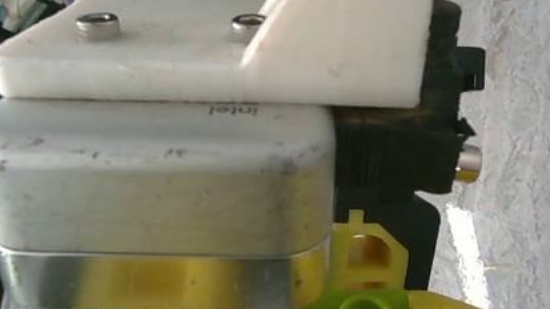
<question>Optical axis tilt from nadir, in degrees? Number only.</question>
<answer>52</answer>
